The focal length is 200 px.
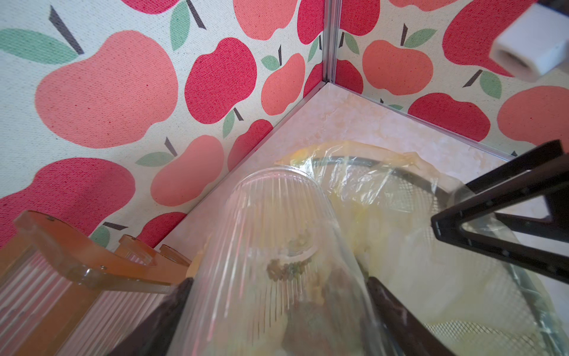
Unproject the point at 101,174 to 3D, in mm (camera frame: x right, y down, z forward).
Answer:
(-300, 1, 332)

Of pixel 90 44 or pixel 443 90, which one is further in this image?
pixel 443 90

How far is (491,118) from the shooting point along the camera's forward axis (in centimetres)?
47.2

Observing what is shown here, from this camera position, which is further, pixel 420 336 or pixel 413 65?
pixel 413 65

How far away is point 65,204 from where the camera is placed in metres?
0.310

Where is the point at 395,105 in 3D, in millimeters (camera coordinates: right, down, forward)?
(358, -201, 618)

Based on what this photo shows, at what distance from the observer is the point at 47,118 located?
0.258m

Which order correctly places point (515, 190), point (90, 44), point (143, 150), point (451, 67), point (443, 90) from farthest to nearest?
point (443, 90) → point (451, 67) → point (143, 150) → point (90, 44) → point (515, 190)

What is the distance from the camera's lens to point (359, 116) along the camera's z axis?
22.40 inches

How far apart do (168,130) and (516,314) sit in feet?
1.573

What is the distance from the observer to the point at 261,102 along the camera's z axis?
53.8cm

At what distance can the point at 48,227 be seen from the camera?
15.9 centimetres

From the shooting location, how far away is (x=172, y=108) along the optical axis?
372 millimetres

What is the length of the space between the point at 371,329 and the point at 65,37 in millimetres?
399

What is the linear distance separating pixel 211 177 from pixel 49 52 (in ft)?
1.090

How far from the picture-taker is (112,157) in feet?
1.092

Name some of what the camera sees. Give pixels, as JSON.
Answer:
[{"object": "tilted jar", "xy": [261, 228]}]

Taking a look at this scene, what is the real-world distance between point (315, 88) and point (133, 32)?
1.738 ft
